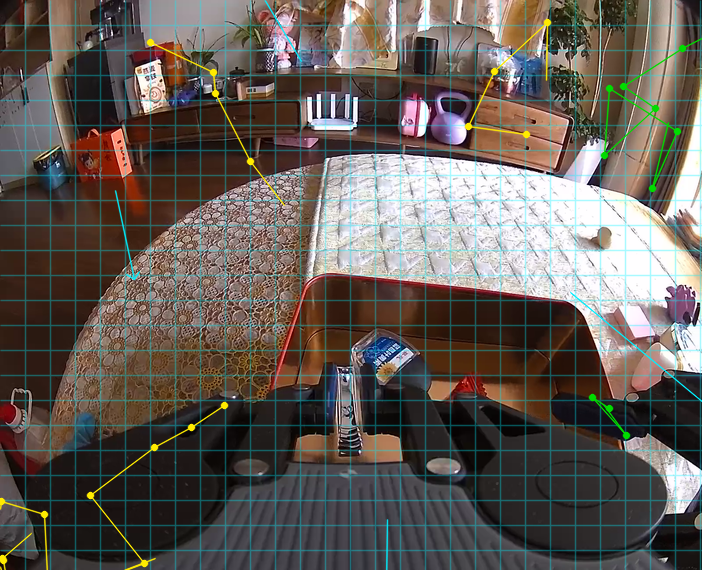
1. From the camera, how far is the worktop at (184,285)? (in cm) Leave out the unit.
28.3
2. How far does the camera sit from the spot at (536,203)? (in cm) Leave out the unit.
41.0
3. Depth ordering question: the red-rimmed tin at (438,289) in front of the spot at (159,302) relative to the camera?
Yep
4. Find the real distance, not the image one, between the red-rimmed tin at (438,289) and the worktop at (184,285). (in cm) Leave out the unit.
22.7
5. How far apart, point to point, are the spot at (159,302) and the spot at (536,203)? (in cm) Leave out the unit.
49.0
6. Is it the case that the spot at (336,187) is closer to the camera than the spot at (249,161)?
Yep
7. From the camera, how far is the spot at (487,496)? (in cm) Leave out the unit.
4.9
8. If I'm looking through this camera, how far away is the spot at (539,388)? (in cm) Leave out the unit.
20.1
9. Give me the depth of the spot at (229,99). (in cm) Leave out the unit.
141.8
